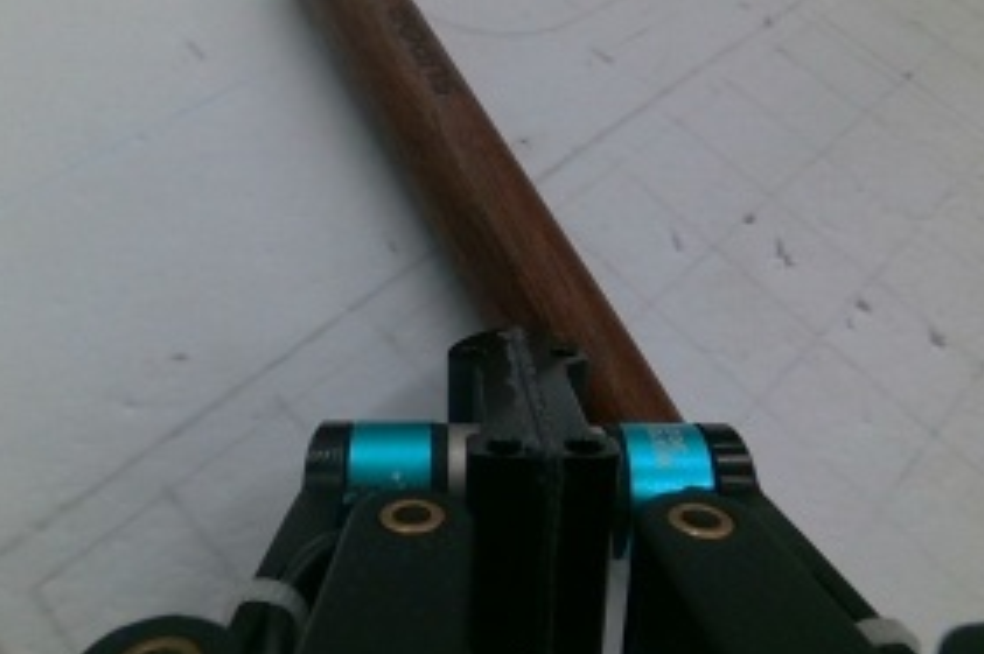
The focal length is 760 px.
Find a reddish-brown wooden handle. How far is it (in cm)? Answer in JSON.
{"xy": [523, 271], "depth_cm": 9.8}
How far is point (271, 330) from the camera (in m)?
0.119
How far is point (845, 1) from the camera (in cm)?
18.4
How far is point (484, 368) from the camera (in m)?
0.088
